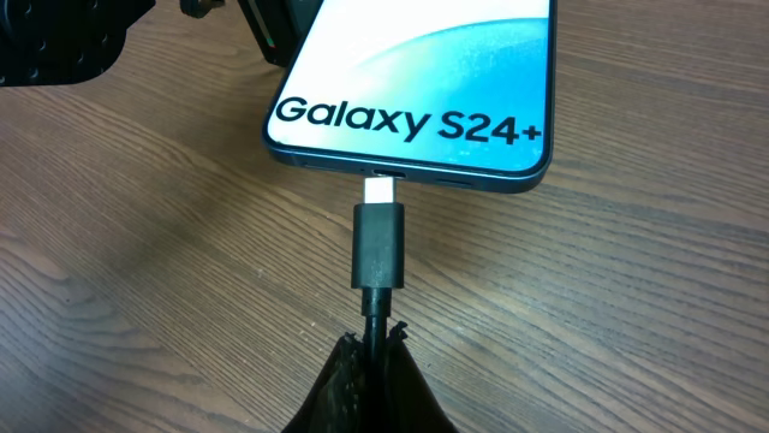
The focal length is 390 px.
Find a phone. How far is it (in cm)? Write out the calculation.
Position in the image: (412, 101)
Edge pixels: (279, 89), (551, 96)
Size in pixels = sqrt((551 - 279)^2 + (96 - 89)^2) = 272 px
Physical size ≈ 7.3 cm
Distance = focal length * physical size / size in pixels = 390 * 7.3 / 272 = 10.5 cm
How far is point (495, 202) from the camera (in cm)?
30.3
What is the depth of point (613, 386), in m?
0.24
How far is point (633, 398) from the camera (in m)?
0.24
